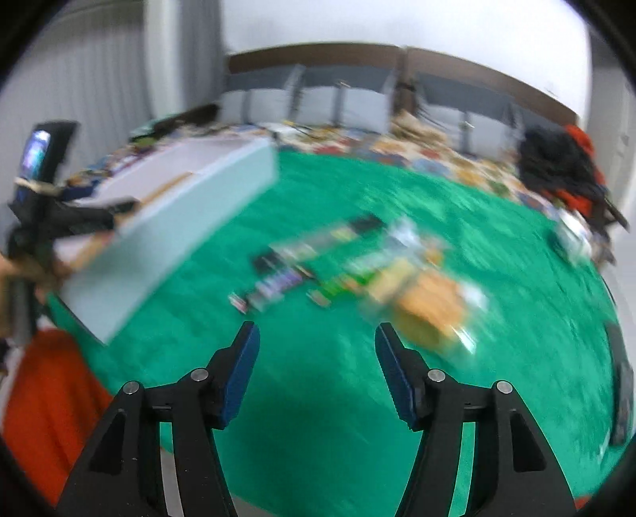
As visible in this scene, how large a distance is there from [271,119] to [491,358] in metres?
1.53

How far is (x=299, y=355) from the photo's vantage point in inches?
9.08

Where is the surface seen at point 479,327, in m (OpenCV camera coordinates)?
(0.199, 0.077, 0.241)

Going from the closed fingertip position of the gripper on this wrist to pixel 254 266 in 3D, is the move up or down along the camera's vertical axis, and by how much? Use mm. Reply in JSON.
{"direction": "up", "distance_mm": 32}

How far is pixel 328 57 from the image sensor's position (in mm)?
1104

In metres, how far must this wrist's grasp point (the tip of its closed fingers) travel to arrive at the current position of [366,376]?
0.12

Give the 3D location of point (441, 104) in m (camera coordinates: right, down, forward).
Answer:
(0.662, -0.829, 0.955)

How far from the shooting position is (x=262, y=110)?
49.95 inches

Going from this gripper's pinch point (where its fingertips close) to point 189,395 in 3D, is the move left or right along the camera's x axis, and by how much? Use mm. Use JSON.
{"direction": "left", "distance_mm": 41}

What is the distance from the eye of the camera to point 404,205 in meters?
0.44

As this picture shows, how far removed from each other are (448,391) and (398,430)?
15.2 cm

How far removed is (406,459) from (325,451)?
0.07m

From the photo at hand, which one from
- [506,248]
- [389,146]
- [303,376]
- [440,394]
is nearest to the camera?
[440,394]

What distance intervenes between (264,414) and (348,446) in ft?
0.26

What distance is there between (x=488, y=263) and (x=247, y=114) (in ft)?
5.03

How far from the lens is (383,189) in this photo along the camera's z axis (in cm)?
48.7

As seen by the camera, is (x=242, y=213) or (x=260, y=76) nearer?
(x=242, y=213)

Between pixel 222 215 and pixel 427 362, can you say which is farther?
pixel 222 215

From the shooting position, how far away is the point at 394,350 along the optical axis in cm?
9.1

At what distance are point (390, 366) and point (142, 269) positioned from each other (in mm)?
319

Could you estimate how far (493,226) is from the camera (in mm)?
397

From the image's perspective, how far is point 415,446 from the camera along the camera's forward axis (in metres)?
0.16

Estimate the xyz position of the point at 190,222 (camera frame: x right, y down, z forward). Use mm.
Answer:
(-190, -63, 336)

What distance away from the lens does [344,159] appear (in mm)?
620

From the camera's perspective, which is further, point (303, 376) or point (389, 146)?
point (389, 146)

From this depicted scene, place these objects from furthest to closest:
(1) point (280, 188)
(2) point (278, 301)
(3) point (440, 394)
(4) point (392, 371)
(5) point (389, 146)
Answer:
(5) point (389, 146), (1) point (280, 188), (2) point (278, 301), (4) point (392, 371), (3) point (440, 394)

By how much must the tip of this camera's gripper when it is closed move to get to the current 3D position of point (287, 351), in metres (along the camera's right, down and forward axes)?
(-0.029, 0.052, 0.106)
